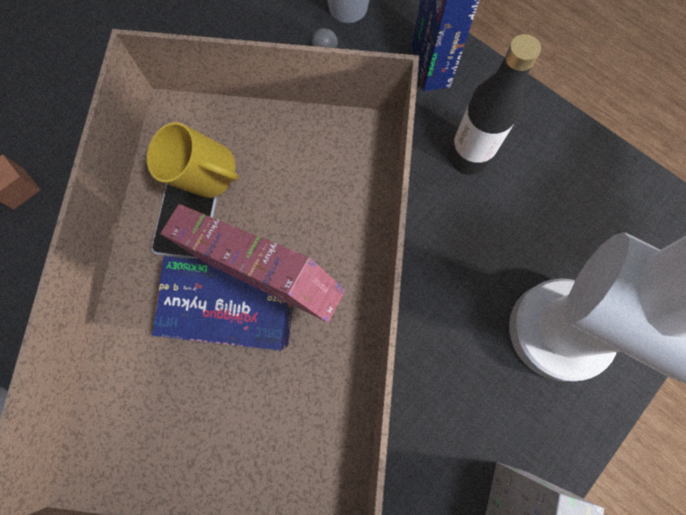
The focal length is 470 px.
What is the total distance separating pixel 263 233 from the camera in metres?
0.664

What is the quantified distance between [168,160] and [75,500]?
0.440 metres

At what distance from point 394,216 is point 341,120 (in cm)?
17.1

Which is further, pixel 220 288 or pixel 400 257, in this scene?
pixel 220 288

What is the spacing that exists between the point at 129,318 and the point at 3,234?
22.9cm

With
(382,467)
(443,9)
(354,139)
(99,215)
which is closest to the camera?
(382,467)

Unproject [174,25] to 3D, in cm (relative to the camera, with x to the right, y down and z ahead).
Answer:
(-27.1, -37.4, 76.2)

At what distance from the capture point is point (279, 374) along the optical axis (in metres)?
0.612

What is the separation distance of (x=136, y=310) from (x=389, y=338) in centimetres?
35.3

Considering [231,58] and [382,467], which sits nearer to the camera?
[382,467]

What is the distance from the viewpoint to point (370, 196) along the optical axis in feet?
2.220

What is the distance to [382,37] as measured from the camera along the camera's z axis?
75.2 centimetres

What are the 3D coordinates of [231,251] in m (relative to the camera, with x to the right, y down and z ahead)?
(-0.108, -0.006, 0.458)

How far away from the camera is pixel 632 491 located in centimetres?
126.4

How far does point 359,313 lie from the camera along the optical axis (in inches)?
24.89

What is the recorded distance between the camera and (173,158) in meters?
0.643

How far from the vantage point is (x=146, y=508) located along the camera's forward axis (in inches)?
22.54

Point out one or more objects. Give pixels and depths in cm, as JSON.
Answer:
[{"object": "box", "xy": [255, 262], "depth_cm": 44.1}, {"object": "bottle", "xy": [494, 109], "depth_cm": 54.0}, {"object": "ball", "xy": [324, 39], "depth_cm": 70.7}, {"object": "mug", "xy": [197, 173], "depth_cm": 59.3}]
